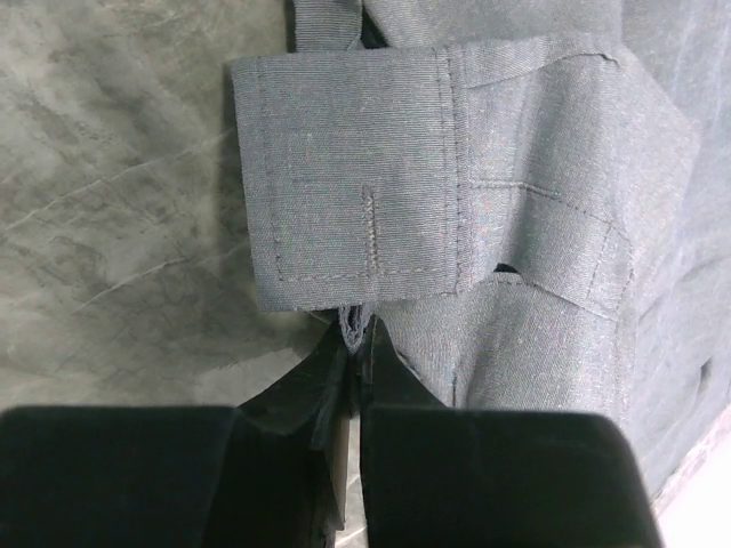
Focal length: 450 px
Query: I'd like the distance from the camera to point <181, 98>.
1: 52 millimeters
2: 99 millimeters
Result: 2
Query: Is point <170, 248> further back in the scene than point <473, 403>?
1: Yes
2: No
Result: 2
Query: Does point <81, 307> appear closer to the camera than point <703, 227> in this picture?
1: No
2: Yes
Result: 2
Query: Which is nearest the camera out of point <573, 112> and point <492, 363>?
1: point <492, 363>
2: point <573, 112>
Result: 2
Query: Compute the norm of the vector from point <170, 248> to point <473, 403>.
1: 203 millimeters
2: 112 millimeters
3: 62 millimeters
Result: 2
